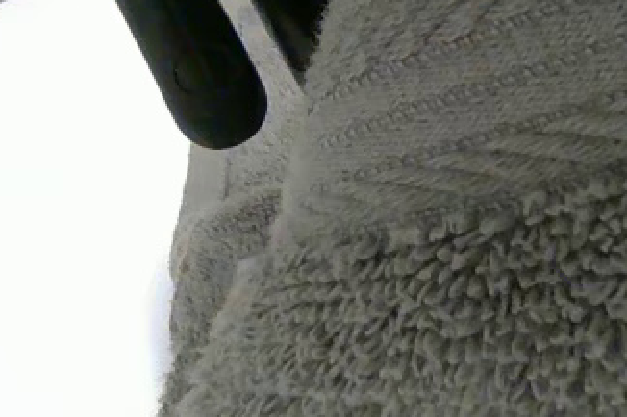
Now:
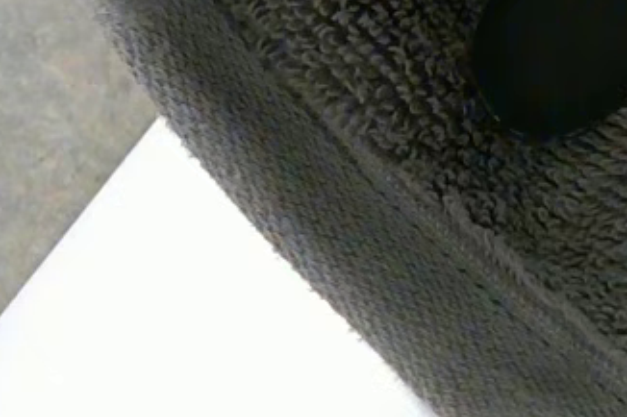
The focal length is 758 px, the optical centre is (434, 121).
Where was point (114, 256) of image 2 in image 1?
out of view
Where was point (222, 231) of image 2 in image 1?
[42, 80]
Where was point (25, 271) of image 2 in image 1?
out of view
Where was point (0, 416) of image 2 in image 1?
out of view
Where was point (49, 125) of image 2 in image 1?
out of view
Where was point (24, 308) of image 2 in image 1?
out of view
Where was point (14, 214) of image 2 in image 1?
out of view
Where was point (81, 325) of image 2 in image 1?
out of view
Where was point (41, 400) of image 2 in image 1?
out of view
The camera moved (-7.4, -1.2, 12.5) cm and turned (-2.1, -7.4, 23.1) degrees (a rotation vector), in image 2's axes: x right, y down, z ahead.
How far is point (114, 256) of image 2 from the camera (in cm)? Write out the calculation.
Same point in image 1: out of view, so can't triangulate
Estimated depth ≈ 42.3 cm
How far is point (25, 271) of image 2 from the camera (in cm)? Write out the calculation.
Same point in image 1: out of view, so can't triangulate
Estimated depth ≈ 48.4 cm
